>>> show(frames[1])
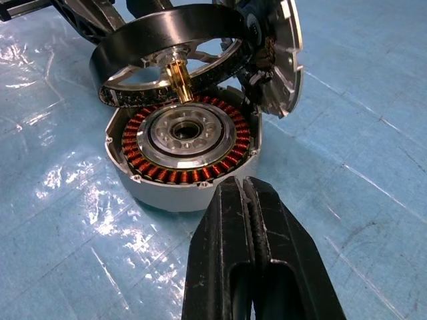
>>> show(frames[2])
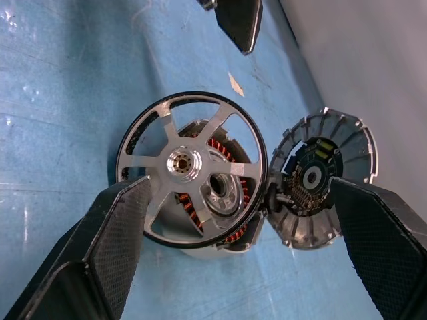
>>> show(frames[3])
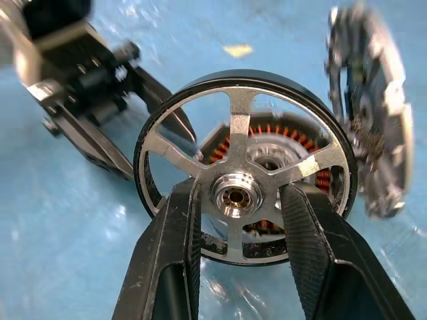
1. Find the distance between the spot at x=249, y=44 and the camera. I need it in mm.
Roughly 302 mm.
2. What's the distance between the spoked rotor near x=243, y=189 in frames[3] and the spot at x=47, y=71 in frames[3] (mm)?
It's about 149 mm.
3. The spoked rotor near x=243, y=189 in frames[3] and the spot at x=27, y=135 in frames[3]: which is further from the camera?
The spot at x=27, y=135 in frames[3], by depth.
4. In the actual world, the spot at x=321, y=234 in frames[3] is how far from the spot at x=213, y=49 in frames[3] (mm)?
Around 281 mm.
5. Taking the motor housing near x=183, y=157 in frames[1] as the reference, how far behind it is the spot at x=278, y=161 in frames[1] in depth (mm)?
The spot at x=278, y=161 in frames[1] is farther by 44 mm.
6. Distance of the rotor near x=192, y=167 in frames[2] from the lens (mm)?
About 142 mm from the camera.
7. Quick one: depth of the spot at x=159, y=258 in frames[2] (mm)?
That's 156 mm.
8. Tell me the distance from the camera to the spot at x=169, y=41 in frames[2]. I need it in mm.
273 mm, roughly.
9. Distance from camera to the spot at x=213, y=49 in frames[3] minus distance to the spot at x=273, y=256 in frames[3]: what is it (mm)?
Roughly 192 mm.
